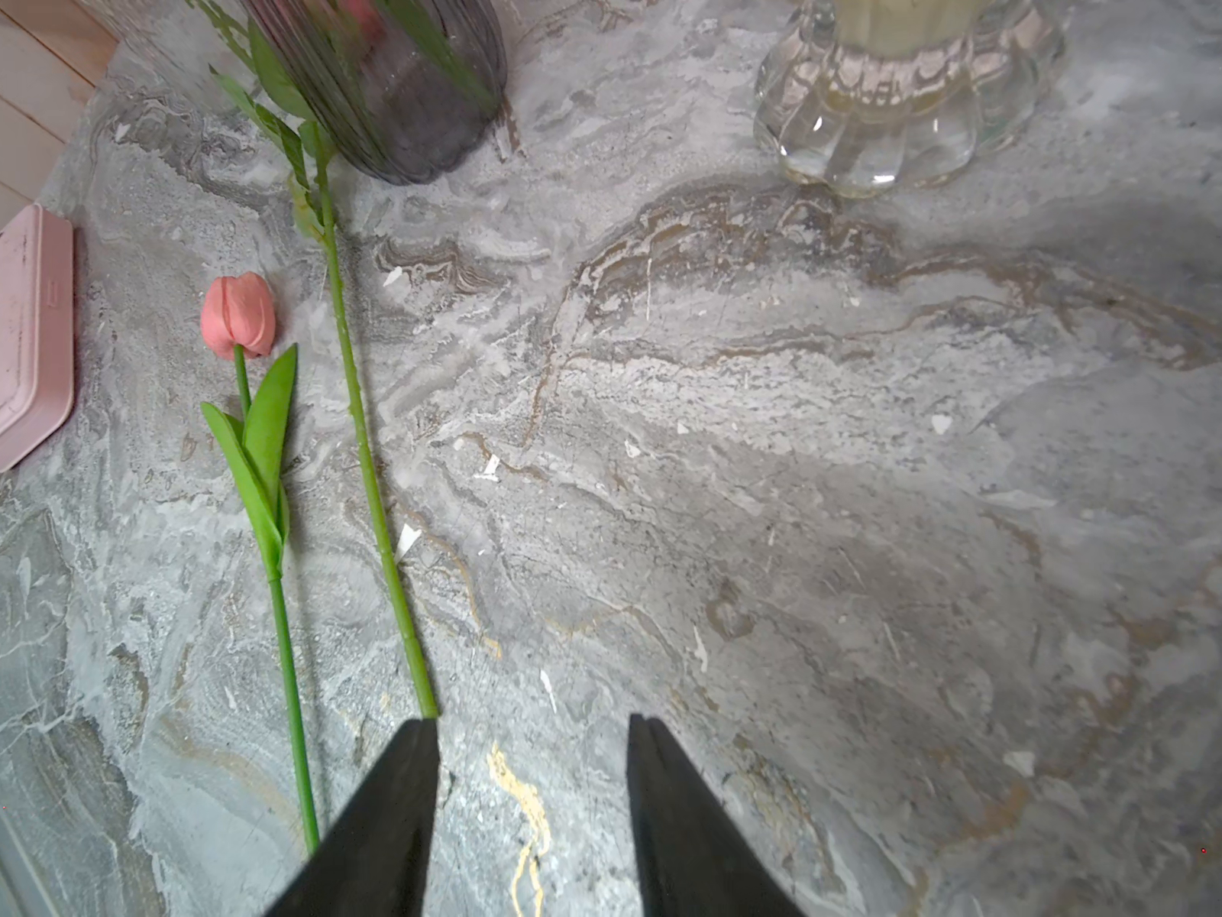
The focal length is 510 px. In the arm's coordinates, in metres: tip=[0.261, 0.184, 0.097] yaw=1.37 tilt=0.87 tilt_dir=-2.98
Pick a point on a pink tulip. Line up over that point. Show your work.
Pink tulip: at (237, 314)
Going straight down, the gripper lands at: (642, 698)
Error right in the picture ≈ -0.197 m
Error up in the picture ≈ 0.169 m
Picture right, in the arm's axes = (cos(yaw), sin(yaw)) = (cos(1.37), sin(1.37)) = (0.199, 0.980)
Picture up, in the arm's axes = (-sin(yaw), cos(yaw)) = (-0.980, 0.199)
Move = error right · picture right + error up · picture up = -0.197 · (0.199, 0.980) + 0.169 · (-0.980, 0.199) = (-0.205, -0.159) m
Target = tip + move = (0.261, 0.184) + (-0.205, -0.159) = (0.056, 0.025) m
Length of the move = √((-0.205)² + (-0.159)²) = 0.259 m
Already lined up (within 0.02 m)? 0.259 ≥ 0.02, so no
